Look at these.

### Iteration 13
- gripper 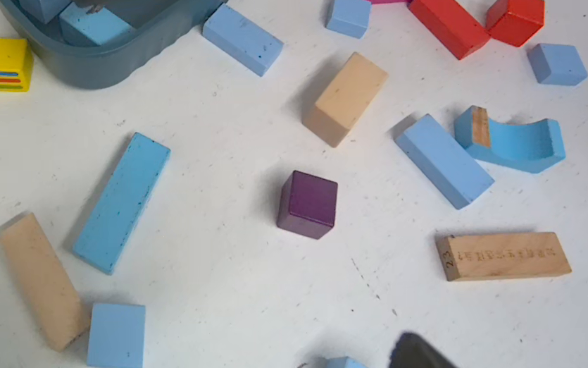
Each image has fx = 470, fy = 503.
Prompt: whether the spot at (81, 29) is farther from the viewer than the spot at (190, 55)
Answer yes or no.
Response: no

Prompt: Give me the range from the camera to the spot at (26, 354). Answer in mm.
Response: 267 mm

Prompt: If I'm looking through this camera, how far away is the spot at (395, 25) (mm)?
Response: 436 mm


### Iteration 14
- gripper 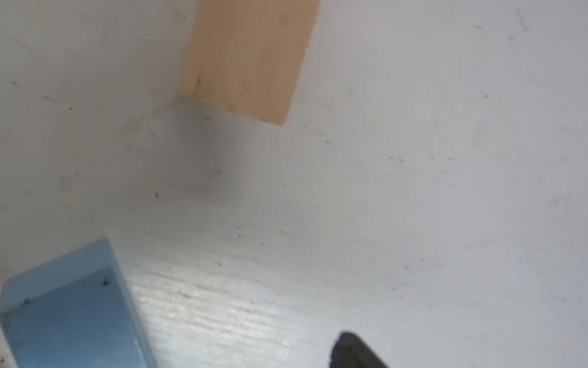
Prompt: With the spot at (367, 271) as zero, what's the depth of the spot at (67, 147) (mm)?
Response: -45 mm

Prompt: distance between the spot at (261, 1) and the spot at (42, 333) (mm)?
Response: 87 mm

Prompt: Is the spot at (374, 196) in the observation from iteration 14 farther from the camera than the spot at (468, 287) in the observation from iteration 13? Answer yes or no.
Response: no

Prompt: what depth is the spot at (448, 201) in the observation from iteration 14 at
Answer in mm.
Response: 157 mm

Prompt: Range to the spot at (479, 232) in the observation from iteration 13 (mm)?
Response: 385 mm

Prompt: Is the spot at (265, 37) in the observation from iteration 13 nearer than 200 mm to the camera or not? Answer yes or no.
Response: no

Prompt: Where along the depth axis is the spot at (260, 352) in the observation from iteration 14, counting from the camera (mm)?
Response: 147 mm

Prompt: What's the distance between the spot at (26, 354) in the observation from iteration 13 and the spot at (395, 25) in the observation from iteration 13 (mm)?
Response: 370 mm

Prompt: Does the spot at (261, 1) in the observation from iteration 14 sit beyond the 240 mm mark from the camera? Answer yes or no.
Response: no

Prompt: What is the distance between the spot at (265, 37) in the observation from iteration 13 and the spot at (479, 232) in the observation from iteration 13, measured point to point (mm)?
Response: 196 mm

